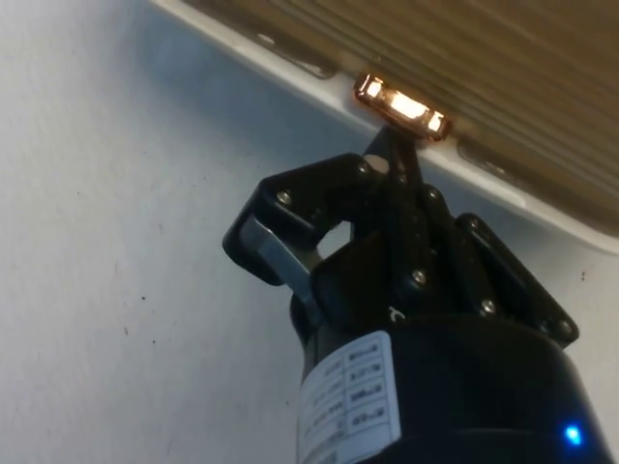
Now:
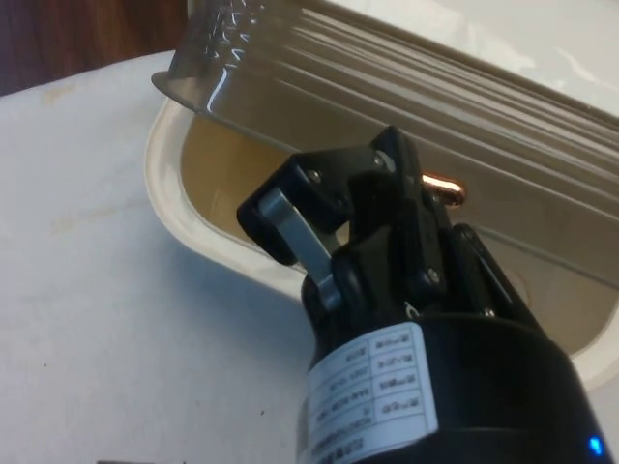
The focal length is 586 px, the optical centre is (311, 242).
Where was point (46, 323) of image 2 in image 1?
out of view
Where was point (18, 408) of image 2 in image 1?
out of view
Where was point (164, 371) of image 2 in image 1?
[114, 186]
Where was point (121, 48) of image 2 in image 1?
out of view
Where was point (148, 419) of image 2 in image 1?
[94, 244]
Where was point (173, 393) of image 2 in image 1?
[126, 215]
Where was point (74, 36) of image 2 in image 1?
out of view
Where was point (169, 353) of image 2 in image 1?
[120, 163]
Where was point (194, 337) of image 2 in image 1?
[154, 145]
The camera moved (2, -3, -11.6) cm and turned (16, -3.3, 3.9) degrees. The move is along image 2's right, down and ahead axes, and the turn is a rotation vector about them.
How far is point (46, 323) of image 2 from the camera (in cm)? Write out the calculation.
In image 1: out of view, so can't triangulate
Depth ≈ 50.1 cm
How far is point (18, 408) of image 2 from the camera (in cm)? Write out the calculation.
In image 1: out of view, so can't triangulate
Depth ≈ 48.8 cm
